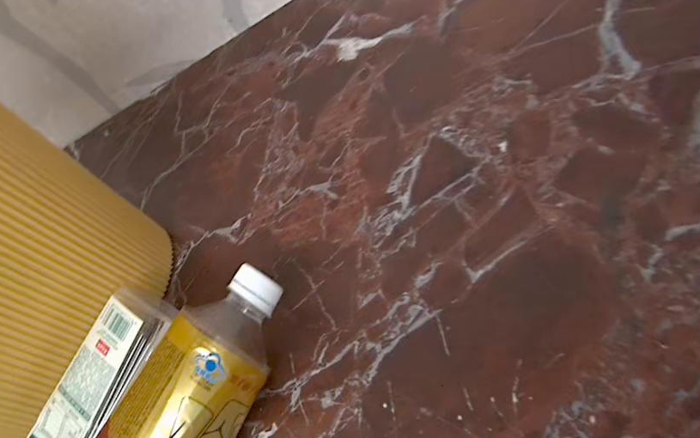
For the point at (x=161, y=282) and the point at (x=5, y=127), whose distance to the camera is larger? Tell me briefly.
the point at (x=161, y=282)
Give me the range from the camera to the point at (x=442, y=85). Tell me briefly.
Maybe 390 mm.
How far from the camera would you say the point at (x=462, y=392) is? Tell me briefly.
Estimated at 295 mm.
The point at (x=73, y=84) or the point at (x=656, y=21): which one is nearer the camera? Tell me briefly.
The point at (x=656, y=21) is closest.
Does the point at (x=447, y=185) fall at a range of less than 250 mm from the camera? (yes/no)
No
